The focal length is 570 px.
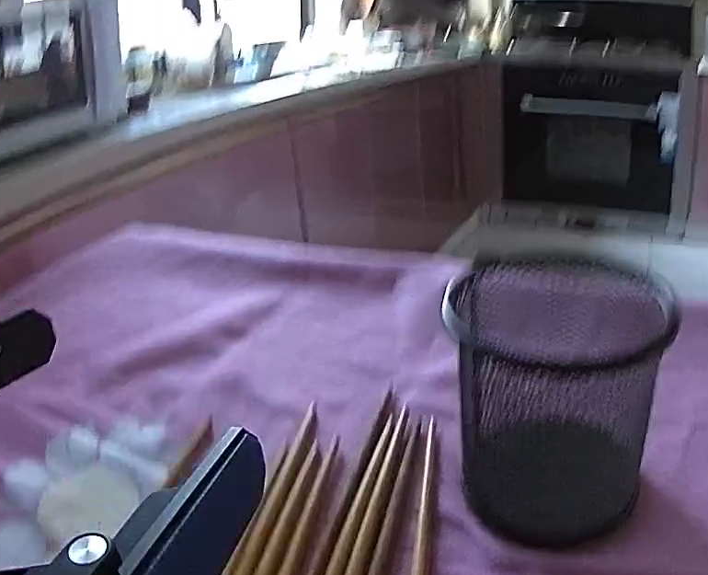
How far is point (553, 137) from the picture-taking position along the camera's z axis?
2.156m

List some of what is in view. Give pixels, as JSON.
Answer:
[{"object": "black mesh cup", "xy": [561, 403]}]

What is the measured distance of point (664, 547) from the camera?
0.600ft

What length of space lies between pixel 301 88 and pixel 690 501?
43.71 inches

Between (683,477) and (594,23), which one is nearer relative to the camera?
(683,477)

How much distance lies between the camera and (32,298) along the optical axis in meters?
0.469

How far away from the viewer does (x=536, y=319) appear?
8.71 inches

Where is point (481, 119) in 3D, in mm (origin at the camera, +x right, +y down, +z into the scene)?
(516, -707, 2249)

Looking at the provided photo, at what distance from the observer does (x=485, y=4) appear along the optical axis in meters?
2.442

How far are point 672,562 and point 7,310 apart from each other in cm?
52.6

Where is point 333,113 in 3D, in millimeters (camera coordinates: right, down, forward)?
(-58, -396, 1261)

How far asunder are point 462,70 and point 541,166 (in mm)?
544

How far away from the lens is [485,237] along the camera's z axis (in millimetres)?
2298

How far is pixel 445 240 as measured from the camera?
2.081 m

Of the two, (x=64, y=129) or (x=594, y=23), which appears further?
(x=594, y=23)

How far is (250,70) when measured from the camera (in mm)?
1644

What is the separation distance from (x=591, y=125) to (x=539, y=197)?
395mm

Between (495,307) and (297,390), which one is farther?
(297,390)
